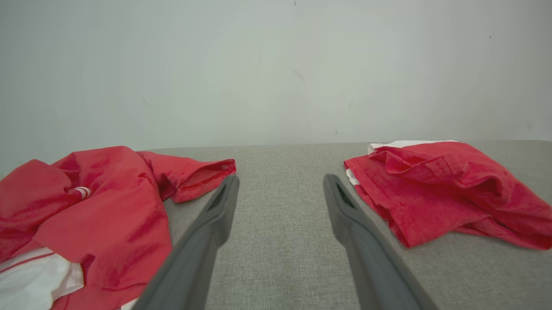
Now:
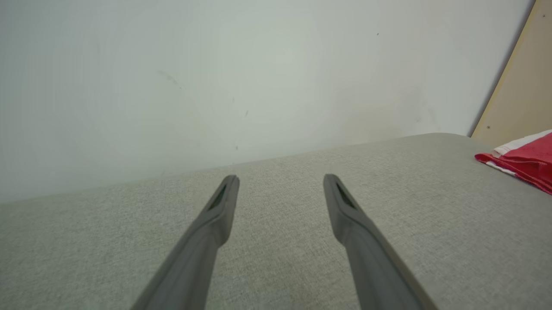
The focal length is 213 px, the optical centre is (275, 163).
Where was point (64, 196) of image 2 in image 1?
[258, 145]
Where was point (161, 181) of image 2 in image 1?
[307, 144]
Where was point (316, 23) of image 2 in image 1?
[433, 22]
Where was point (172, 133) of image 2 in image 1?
[297, 115]
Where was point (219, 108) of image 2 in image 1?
[334, 97]
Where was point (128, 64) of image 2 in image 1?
[278, 65]
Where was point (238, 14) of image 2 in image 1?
[362, 22]
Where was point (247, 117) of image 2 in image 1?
[355, 106]
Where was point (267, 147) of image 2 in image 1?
[367, 133]
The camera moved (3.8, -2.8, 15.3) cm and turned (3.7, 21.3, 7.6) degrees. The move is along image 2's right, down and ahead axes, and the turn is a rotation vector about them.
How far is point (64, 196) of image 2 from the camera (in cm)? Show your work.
Match in image 1: (258, 145)
Lens distortion: too large to triangulate
Depth by eye ~ 20.9 cm
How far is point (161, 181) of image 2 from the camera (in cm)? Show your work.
Match in image 1: (307, 144)
Lens distortion: small
Corrected for the turn = (307, 144) rotated by (-3.7, -21.3, -7.6) degrees = (225, 159)
Parallax in x = 225 - 161 = 64 px
Pixels from centre = 225 - 275 = -50 px
Depth = (focal length * move right - pixels from centre * move ahead) / parallax = (213 * 3.8 - (-50) * 15.3) / 64 = (809.4 - (-765)) / 64 = 1574.4 / 64 = 24.6 cm
